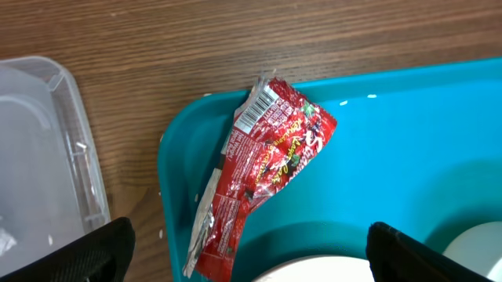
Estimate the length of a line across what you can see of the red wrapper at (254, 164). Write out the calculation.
True size ≈ 12.7 cm
Edge pixels: (187, 260), (304, 95)
Apparent size = √((304 - 187)² + (260 - 95)²) = 202 px
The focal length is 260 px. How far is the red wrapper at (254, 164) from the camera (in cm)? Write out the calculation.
Distance from the camera = focal length × true size / apparent size = 260 × 12.7 / 202 = 16.3 cm
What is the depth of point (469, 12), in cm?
19.9
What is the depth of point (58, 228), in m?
0.186
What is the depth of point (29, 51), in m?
0.187
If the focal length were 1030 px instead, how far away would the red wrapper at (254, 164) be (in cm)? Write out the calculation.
Distance from the camera = focal length × true size / apparent size = 1030 × 12.7 / 202 = 64.8 cm
